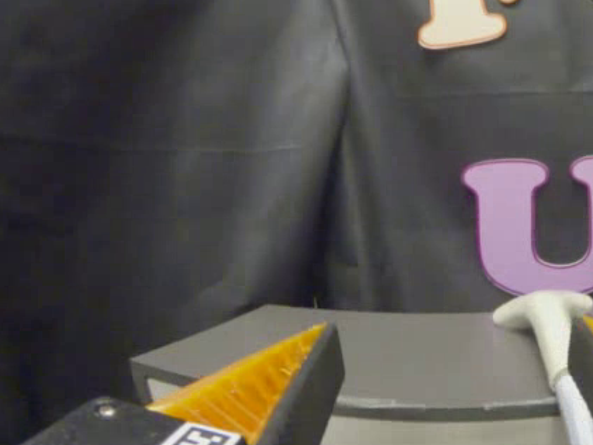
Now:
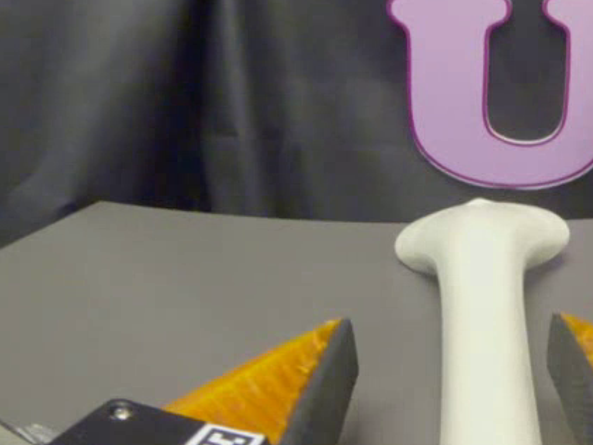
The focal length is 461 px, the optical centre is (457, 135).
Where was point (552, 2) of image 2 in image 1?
[577, 167]
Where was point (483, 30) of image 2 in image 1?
[530, 190]
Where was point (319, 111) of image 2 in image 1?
[412, 250]
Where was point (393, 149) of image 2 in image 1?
[466, 277]
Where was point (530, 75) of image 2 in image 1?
[563, 219]
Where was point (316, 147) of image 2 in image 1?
[409, 276]
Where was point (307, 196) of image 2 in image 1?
[402, 312]
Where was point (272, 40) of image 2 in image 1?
[377, 197]
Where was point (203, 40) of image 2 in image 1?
[331, 196]
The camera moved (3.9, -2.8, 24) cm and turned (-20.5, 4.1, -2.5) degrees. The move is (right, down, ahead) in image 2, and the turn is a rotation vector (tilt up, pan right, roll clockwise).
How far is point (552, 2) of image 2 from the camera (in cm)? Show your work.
Match in image 1: (577, 167)
Lens distortion: too large to triangulate
Estimated depth ≈ 51.4 cm
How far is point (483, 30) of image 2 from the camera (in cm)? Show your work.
Match in image 1: (530, 190)
Lens distortion: too large to triangulate
Estimated depth ≈ 55.9 cm
